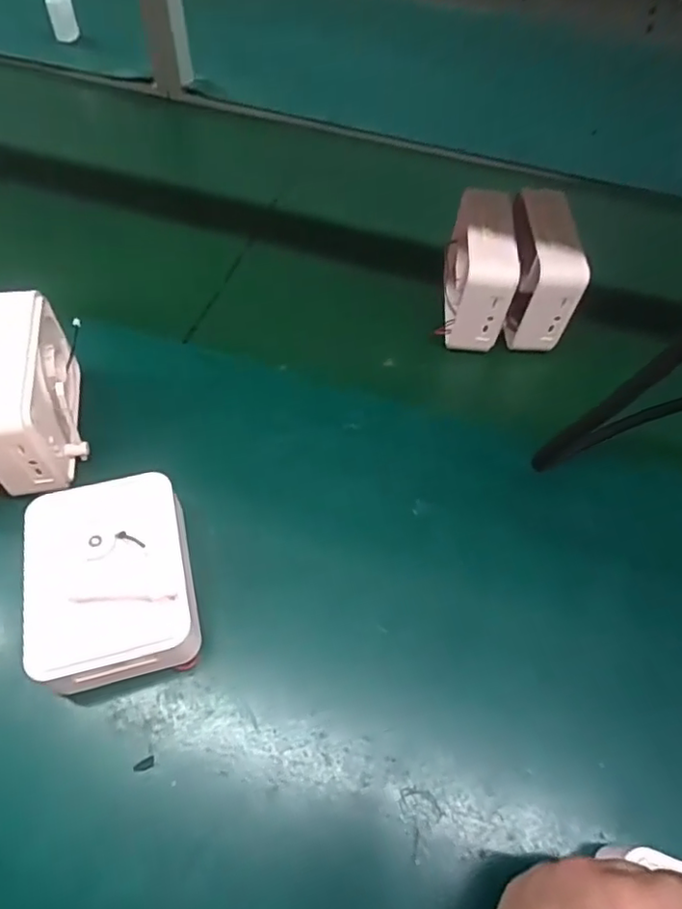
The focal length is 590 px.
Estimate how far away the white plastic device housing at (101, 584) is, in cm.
39.7
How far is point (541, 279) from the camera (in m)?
0.523
